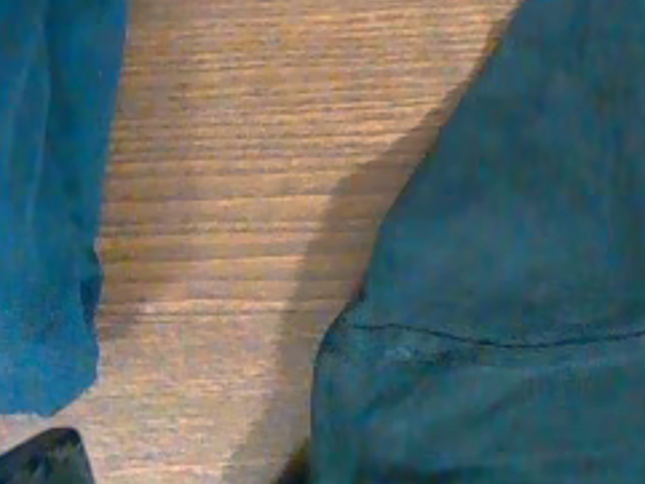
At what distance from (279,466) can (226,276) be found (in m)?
0.06

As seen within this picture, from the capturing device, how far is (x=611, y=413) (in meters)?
0.26

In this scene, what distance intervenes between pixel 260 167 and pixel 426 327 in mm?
70

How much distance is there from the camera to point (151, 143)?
0.910ft

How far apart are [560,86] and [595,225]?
44 mm

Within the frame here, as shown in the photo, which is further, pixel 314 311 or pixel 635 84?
pixel 314 311

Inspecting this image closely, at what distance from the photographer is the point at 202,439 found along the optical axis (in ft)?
0.94

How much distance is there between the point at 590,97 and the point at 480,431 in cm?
10.8

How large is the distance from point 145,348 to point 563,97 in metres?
0.15

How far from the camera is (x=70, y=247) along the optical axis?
0.819 ft

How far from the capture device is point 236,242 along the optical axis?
0.914 ft

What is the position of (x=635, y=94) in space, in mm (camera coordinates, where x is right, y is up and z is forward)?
(95, 45, 251)

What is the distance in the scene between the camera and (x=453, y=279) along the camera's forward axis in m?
0.26

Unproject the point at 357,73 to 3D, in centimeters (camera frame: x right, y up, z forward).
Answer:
(1.1, 5.1, 26.4)

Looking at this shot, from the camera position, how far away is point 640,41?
24.9 centimetres

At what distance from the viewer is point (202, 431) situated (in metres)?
0.28

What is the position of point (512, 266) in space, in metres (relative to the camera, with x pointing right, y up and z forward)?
(0.058, -0.008, 0.262)

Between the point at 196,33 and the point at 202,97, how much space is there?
0.063ft

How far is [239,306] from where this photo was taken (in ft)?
0.92
